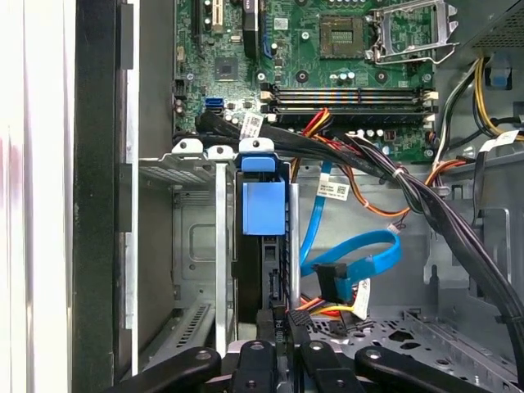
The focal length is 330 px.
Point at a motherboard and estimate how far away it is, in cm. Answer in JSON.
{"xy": [282, 60], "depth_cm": 30.6}
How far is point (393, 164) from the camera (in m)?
0.237
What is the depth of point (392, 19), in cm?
30.7
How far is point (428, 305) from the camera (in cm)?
31.4
